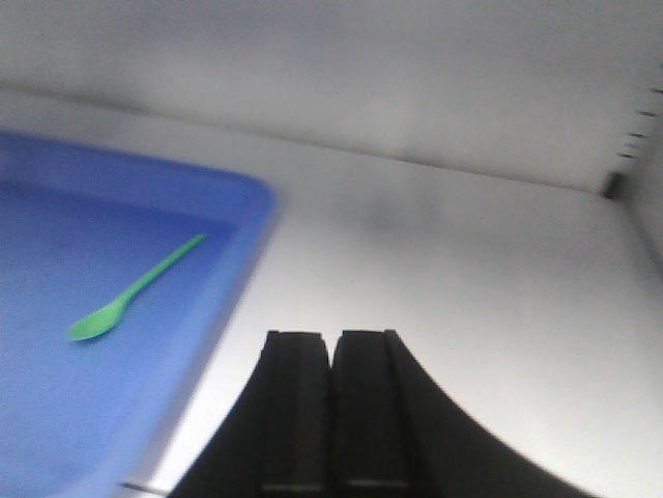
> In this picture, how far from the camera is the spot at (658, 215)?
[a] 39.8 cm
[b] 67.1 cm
a
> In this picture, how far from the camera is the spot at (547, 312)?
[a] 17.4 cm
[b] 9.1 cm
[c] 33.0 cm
c
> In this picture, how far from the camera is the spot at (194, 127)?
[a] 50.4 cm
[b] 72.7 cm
a
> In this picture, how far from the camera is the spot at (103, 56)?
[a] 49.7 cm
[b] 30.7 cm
a
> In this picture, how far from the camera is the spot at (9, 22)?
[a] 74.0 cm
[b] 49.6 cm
b
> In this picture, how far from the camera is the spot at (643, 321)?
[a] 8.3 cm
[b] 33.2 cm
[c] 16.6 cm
b
